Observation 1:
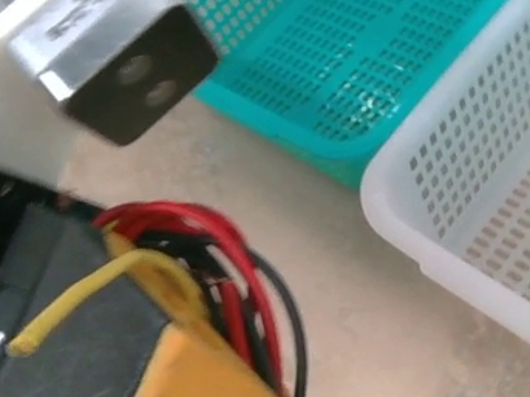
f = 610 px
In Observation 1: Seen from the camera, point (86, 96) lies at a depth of 156 mm.
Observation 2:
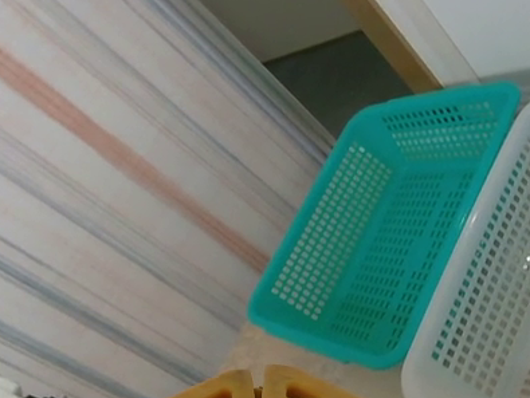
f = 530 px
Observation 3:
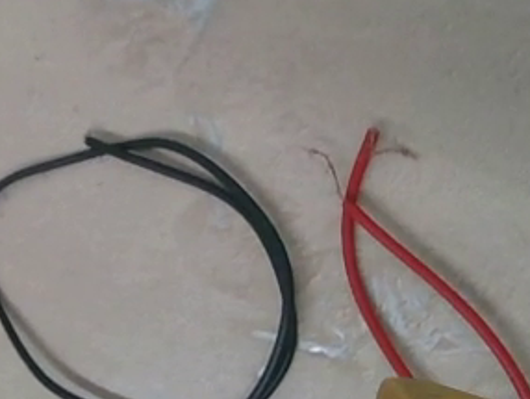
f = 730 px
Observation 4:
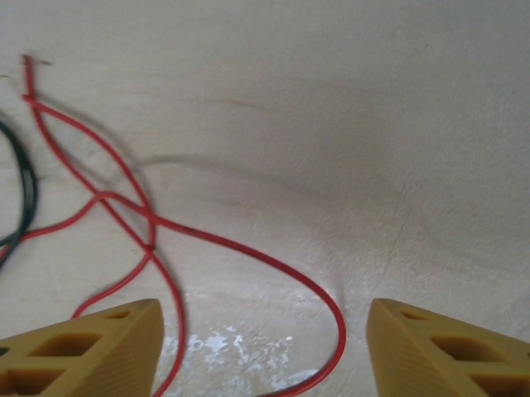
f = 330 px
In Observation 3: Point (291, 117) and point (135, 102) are 51 mm apart.
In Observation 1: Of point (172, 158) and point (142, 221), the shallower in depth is point (142, 221).
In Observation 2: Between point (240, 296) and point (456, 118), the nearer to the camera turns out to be point (456, 118).
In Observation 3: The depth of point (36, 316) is 242 mm.
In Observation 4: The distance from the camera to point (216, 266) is 157 mm.
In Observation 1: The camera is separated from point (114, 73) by 157 mm.
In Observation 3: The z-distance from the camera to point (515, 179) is 193 mm.
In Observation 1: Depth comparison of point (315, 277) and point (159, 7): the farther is point (315, 277).
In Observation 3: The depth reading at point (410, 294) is 201 mm.
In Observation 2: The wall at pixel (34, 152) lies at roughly 732 mm from the camera.
